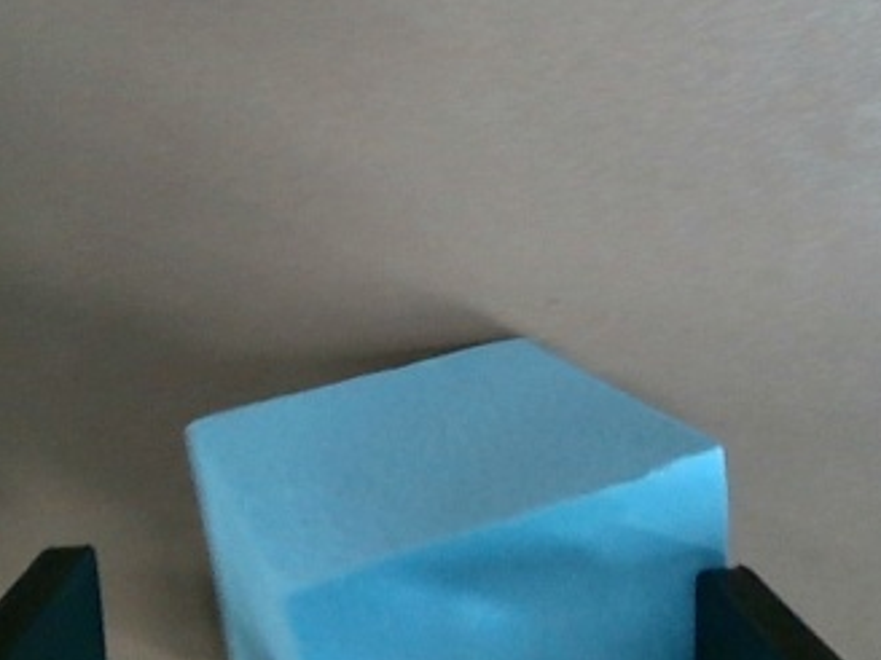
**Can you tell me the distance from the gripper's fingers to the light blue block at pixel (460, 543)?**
about 4.2cm

